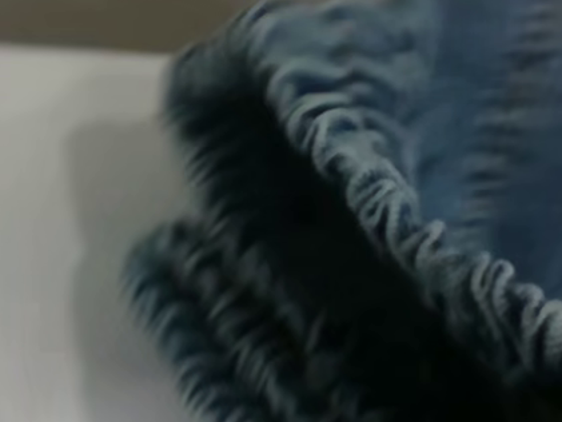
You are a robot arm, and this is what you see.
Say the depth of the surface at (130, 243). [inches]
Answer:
7.6 in
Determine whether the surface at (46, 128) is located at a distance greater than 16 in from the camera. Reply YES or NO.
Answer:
NO
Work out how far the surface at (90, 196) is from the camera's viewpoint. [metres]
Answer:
0.191 m
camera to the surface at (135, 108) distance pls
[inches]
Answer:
8.2 in
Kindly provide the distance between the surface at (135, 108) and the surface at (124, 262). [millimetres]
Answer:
41 mm
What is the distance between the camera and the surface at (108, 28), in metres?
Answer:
0.230 m
